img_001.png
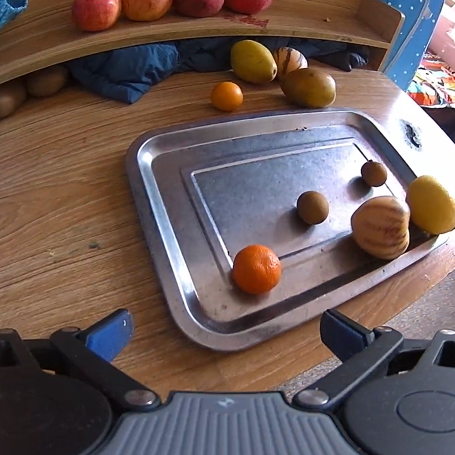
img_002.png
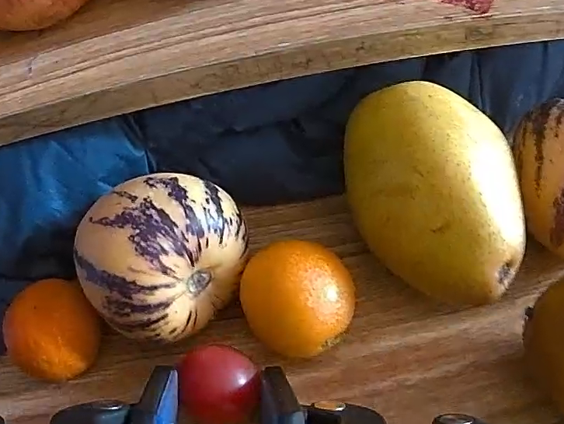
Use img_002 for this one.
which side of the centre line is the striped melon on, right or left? left
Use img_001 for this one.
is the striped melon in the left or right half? right
